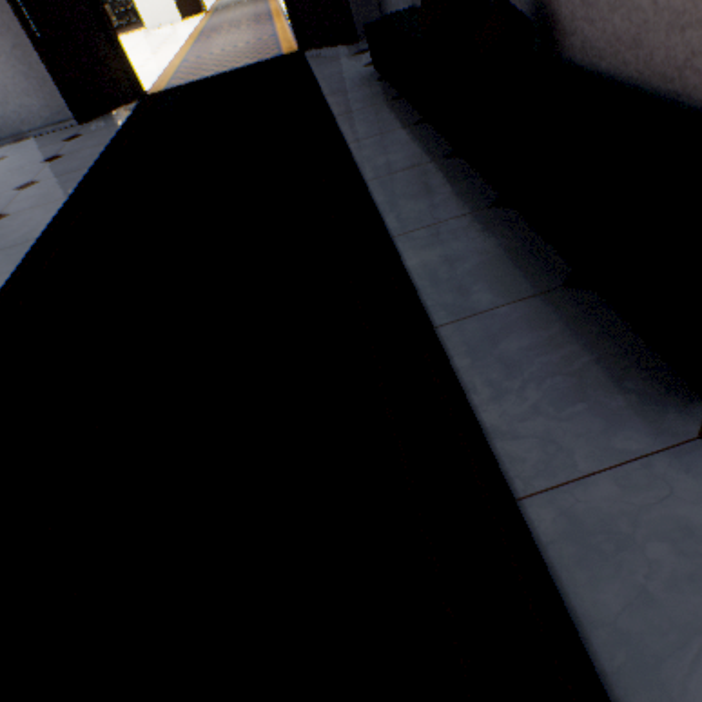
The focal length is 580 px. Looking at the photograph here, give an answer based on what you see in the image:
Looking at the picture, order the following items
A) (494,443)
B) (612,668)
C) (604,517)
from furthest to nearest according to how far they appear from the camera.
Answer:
(494,443), (604,517), (612,668)

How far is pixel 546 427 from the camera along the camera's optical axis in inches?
53.0

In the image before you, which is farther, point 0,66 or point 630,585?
point 0,66

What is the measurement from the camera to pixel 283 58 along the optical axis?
7.09m

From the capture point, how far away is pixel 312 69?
6.12 m

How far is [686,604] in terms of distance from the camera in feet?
2.98

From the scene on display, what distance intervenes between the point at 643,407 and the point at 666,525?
342 millimetres

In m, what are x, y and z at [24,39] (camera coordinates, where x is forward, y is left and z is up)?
(6.62, 3.15, 3.06)

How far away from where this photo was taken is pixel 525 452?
1.30m

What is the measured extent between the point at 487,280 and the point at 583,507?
1.01 metres

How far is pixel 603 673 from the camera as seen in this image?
87cm

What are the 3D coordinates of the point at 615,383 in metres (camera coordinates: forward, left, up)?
(1.39, -0.68, -0.09)

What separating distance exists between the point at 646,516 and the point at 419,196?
198 centimetres

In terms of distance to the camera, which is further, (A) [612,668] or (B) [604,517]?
(B) [604,517]

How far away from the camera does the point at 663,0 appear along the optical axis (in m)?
1.70

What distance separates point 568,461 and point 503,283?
831 millimetres

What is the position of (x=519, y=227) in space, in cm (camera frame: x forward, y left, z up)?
(221, -67, 47)

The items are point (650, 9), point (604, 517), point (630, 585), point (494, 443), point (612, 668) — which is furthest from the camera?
point (650, 9)

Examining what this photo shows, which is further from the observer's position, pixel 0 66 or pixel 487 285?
pixel 0 66

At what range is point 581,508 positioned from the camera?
1.13 metres

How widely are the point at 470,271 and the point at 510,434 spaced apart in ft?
2.76

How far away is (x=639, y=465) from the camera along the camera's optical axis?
117 centimetres

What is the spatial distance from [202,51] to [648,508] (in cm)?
1028
